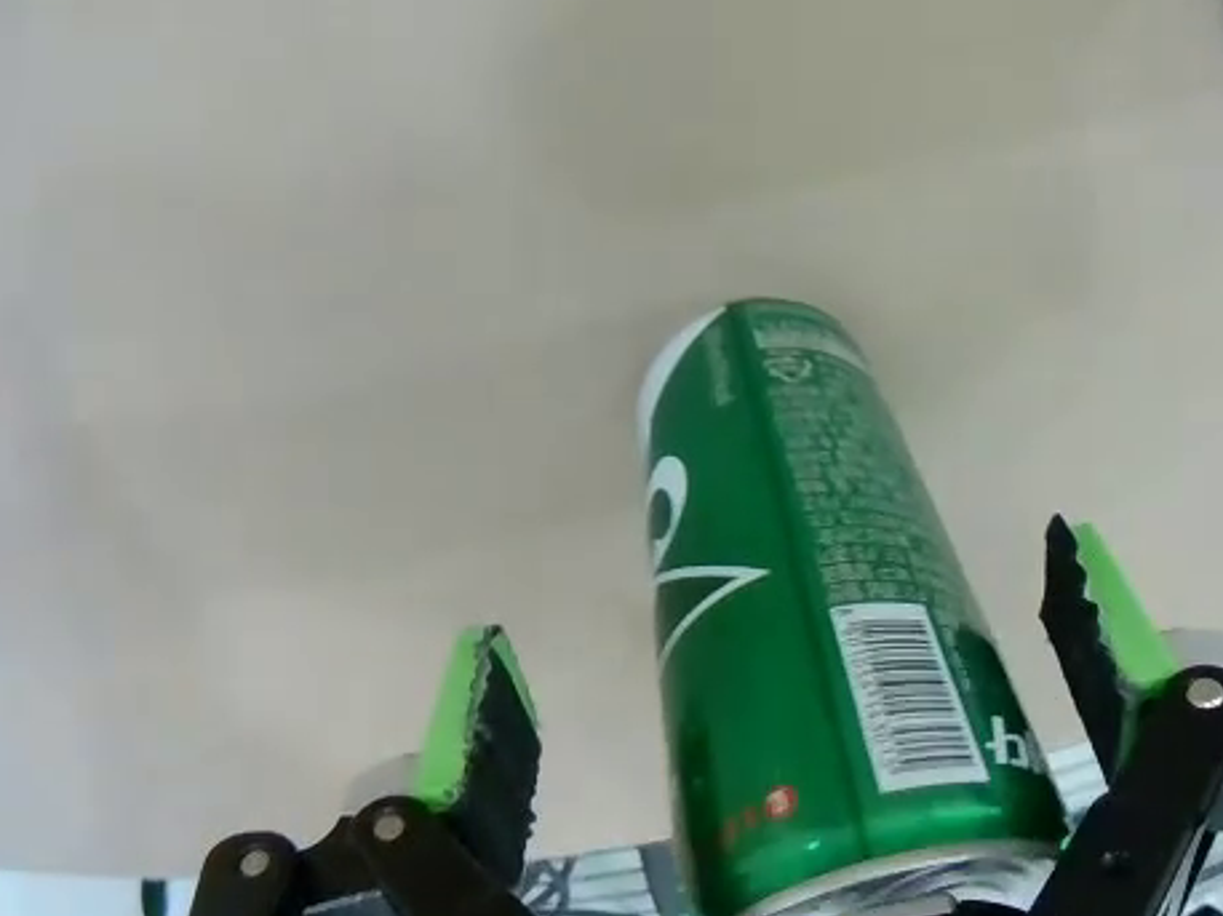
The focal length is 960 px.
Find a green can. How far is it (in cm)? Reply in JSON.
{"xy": [853, 746], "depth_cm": 10.1}
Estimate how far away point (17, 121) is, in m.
0.166
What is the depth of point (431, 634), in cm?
25.0
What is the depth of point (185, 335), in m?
0.196
